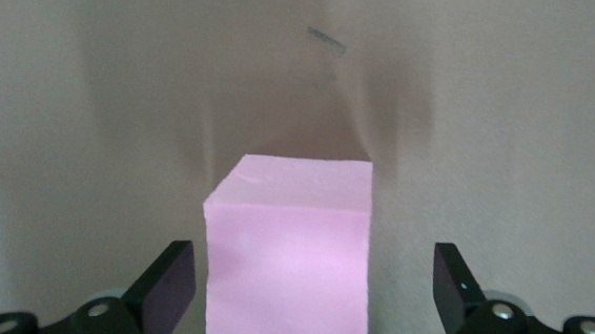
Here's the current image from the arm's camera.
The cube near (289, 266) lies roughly 2.2 centimetres from the fingertips.
